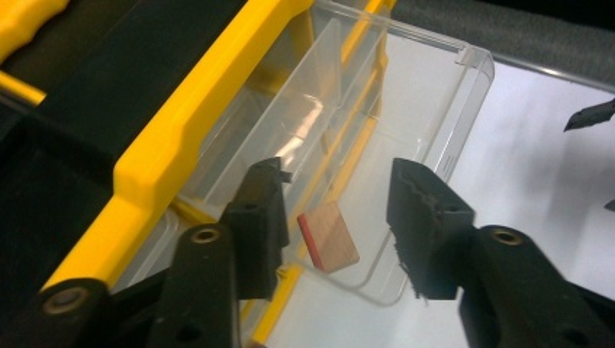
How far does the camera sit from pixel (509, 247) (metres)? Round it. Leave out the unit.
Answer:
0.07
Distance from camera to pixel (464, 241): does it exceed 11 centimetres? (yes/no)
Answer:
no
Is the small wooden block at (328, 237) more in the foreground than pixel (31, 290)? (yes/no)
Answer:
no
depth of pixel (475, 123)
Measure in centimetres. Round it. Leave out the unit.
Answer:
44
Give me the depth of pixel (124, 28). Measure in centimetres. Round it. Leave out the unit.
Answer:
13
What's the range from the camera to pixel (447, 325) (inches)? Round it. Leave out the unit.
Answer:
14
